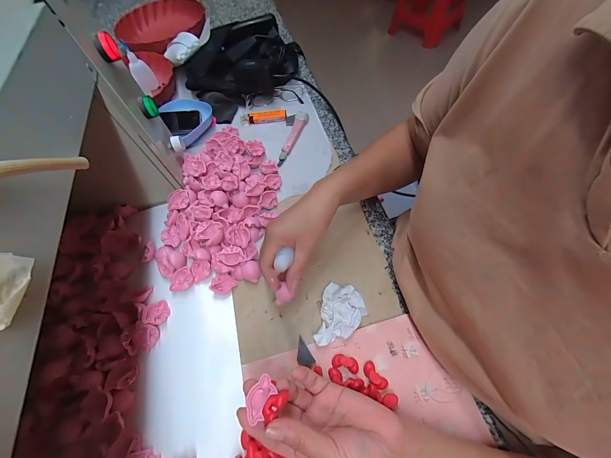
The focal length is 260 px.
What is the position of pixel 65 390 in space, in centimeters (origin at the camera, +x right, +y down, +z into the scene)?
(-27.5, 18.5, 29.7)

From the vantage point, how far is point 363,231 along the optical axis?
40.2 cm

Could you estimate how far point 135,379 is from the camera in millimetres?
311

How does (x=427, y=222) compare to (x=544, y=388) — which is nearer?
(x=544, y=388)

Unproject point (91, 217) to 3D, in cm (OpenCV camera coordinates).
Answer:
(-32.7, -1.7, 39.8)

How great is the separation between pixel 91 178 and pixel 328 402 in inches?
17.18

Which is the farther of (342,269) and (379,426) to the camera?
(342,269)

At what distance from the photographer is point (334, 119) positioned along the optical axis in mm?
526

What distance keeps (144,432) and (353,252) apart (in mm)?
331

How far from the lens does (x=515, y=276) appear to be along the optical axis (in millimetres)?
195

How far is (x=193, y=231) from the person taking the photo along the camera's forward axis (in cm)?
37.8

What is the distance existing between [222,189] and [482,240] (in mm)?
353

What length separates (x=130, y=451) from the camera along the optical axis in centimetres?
27.2

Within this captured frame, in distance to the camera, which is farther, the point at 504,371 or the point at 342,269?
the point at 342,269

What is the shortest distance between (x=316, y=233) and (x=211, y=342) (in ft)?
0.70

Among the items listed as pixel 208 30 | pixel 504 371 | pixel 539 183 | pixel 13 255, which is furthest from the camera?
pixel 208 30

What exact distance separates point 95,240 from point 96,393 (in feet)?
0.69

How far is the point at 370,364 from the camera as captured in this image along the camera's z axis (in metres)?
0.31

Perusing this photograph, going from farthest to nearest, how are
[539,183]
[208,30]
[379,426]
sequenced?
[208,30] → [379,426] → [539,183]

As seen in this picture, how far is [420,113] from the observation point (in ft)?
1.06

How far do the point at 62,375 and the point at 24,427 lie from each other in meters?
0.07

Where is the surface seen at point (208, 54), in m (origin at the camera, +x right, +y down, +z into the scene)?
(-0.226, -0.407, 0.606)

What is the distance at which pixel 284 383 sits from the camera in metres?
0.24
